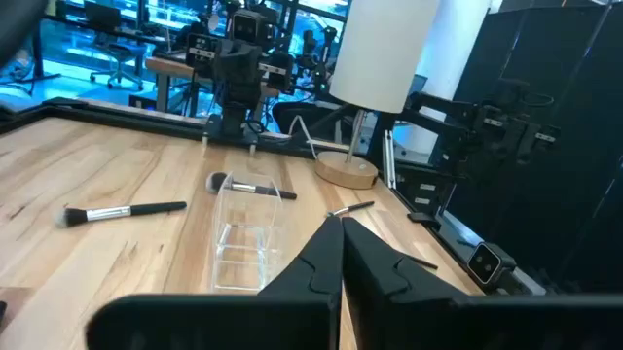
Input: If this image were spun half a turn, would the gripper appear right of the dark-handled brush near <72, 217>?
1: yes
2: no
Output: 2
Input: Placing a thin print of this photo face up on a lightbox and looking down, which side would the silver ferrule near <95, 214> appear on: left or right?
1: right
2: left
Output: 2
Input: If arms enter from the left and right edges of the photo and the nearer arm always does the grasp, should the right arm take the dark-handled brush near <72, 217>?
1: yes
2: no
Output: 2
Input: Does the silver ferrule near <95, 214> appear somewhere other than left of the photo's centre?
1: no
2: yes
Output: 1
